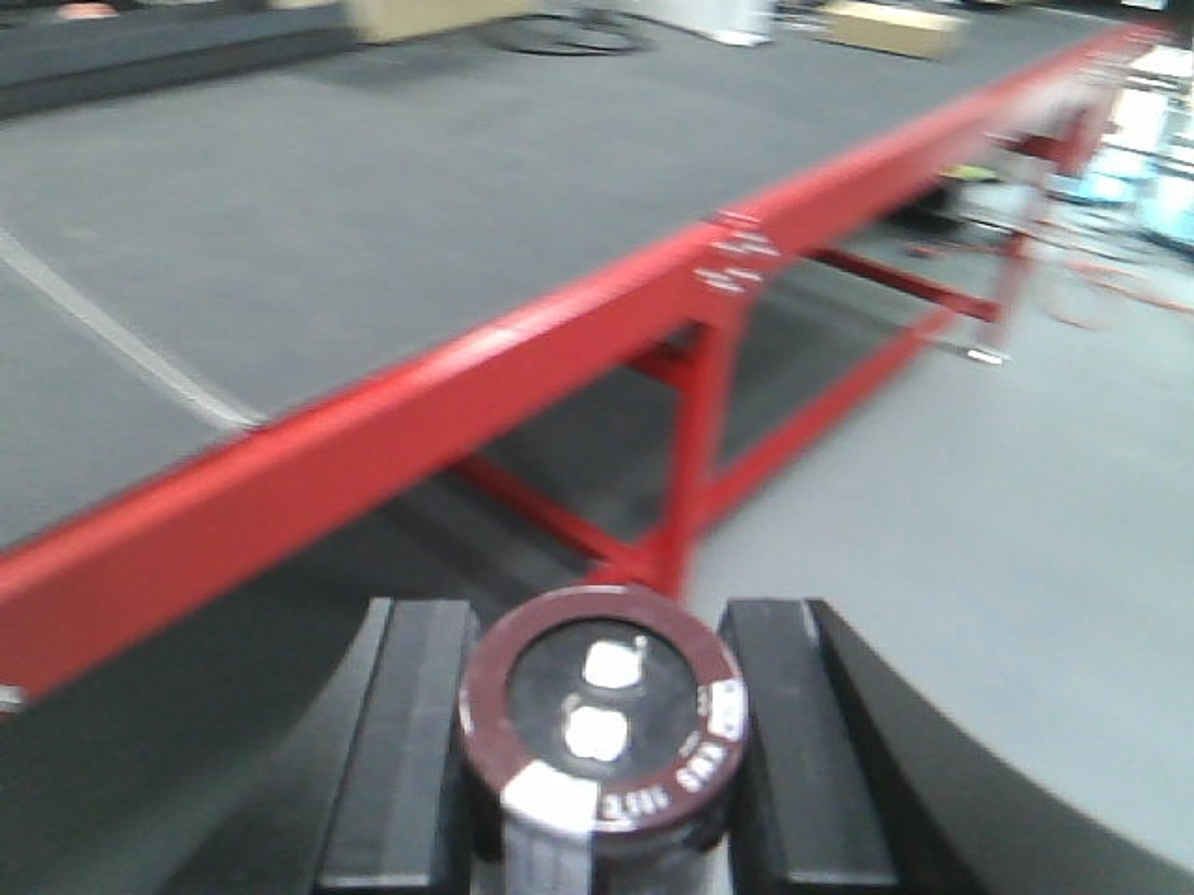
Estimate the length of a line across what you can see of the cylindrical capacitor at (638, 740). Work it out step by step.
True size ≈ 2.8 cm
Endpoints: (463, 740), (743, 740)
Size in pixels = 743 - 463 = 280 px
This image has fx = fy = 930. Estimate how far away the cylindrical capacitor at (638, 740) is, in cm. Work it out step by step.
Distance = focal length · true size / size in pixels = 930 · 2.8 / 280 = 9.3 cm
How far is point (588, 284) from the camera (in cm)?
90.3
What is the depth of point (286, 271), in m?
0.91
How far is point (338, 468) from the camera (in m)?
0.71
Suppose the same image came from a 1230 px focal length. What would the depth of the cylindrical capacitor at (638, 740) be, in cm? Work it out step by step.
Distance = focal length · true size / size in pixels = 1230 · 2.8 / 280 = 12.3 cm
